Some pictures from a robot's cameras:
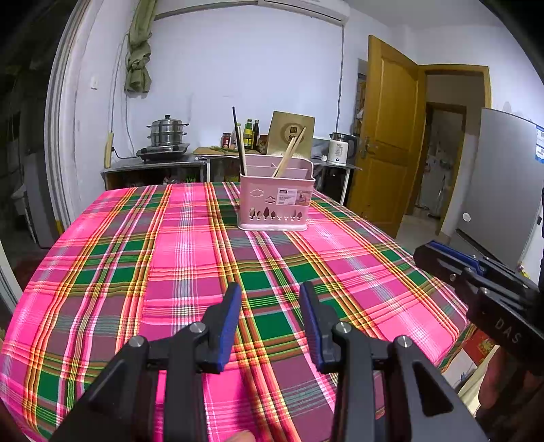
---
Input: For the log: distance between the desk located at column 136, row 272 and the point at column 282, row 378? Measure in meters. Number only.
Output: 0.243
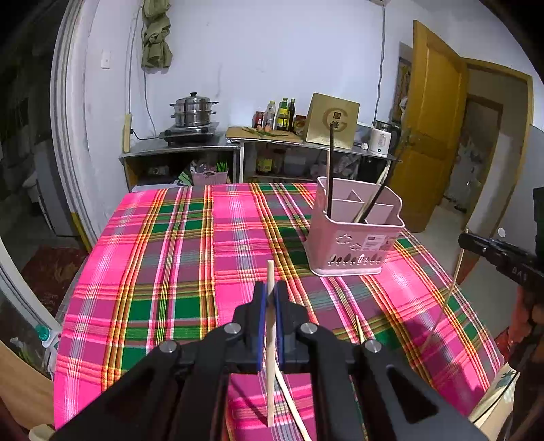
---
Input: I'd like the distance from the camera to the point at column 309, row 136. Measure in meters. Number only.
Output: 1.126
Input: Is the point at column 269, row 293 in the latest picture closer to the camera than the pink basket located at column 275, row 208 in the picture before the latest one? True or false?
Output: True.
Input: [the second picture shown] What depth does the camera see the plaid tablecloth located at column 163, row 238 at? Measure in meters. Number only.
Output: 0.378
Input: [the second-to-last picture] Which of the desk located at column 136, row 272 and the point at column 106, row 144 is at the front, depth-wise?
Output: desk located at column 136, row 272
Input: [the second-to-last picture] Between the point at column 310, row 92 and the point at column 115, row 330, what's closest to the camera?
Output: point at column 115, row 330
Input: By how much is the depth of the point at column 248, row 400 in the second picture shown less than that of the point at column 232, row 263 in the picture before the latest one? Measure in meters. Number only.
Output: 0.138
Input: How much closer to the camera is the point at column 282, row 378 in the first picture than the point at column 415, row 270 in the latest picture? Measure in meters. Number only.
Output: 0.199
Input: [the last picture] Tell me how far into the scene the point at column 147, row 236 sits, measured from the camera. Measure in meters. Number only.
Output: 0.380
